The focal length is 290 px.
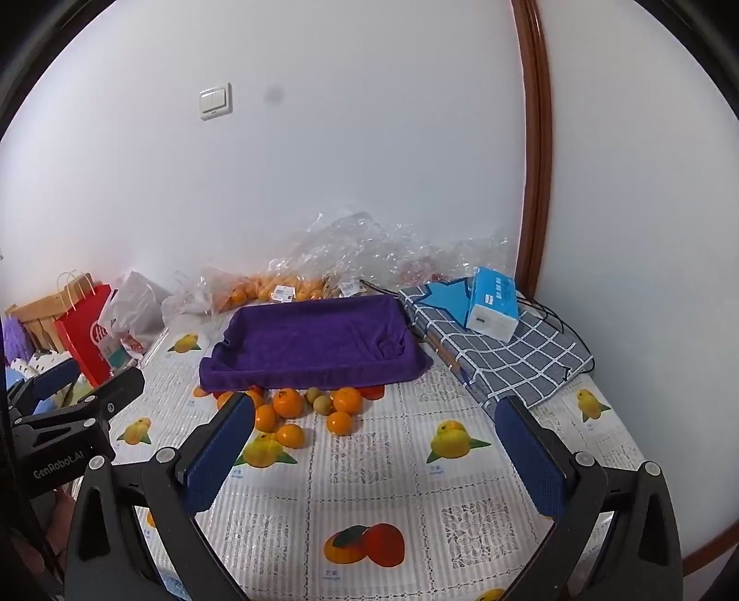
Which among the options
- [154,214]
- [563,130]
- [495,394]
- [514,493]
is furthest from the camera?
[154,214]

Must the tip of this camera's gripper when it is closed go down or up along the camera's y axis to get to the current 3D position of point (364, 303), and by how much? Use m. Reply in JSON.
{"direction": "up", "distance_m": 0.060}

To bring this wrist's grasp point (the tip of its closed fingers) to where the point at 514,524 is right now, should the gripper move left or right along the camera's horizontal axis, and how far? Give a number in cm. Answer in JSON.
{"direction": "right", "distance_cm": 15.1}

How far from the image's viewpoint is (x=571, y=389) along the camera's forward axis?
14.87 inches

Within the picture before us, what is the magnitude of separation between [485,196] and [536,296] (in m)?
0.318

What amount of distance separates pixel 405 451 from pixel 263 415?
0.192 metres

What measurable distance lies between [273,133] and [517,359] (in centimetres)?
69.9

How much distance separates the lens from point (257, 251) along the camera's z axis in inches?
27.01

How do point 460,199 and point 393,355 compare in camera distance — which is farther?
point 460,199

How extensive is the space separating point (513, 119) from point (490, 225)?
0.305 meters

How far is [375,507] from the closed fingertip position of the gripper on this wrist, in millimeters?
218

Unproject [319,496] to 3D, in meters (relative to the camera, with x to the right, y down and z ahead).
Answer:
(-0.063, 0.205, 0.272)

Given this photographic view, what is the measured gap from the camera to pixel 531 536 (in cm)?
20.3

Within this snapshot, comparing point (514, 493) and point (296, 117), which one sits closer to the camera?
point (514, 493)

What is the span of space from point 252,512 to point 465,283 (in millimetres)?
577

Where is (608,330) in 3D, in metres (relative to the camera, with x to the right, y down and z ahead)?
(0.507, 0.034, 0.466)

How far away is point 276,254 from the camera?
2.266ft

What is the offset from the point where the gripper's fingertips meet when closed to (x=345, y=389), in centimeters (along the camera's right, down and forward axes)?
(-4.2, 6.6, 25.5)

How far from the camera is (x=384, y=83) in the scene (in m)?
0.495

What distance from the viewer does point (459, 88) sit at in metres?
0.501

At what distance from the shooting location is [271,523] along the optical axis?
0.238 meters

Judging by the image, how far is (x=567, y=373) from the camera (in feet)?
1.220

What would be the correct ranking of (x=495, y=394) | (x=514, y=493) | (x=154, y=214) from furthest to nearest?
(x=154, y=214) → (x=495, y=394) → (x=514, y=493)

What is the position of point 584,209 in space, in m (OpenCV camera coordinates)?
(0.472, -0.238, 0.483)

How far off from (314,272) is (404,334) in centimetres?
30.6

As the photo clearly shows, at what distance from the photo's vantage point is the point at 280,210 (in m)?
0.638
